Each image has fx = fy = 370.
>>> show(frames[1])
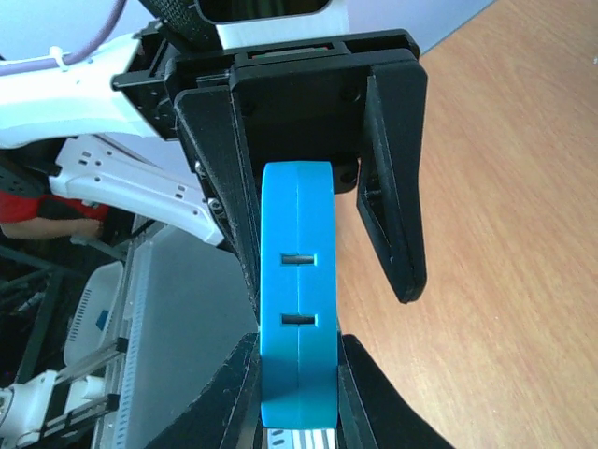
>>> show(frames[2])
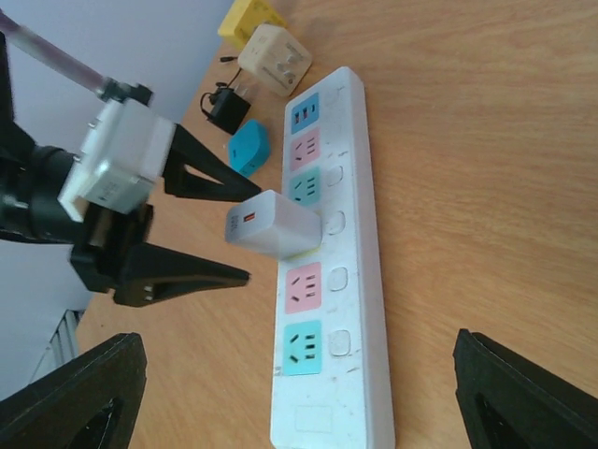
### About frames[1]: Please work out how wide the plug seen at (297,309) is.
Maybe 1.6cm.

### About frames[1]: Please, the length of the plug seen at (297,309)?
Estimated 5.9cm.

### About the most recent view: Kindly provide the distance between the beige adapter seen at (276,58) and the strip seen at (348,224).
They're about 23.2cm apart.

